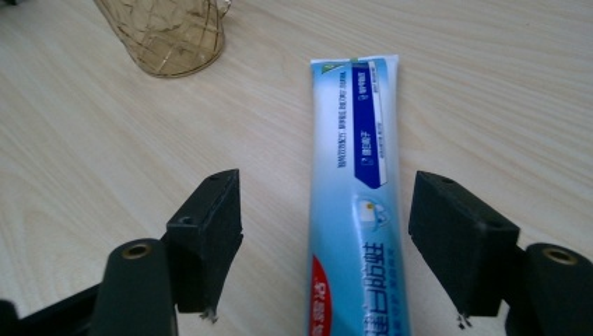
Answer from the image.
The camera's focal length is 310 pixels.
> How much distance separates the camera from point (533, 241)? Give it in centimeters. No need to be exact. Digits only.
14
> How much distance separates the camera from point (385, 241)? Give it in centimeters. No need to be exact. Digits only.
11
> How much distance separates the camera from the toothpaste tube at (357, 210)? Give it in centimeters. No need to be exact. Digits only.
12
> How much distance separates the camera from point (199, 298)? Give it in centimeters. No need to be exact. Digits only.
7
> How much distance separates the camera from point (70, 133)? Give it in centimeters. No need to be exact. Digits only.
20
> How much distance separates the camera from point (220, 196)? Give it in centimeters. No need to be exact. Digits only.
8
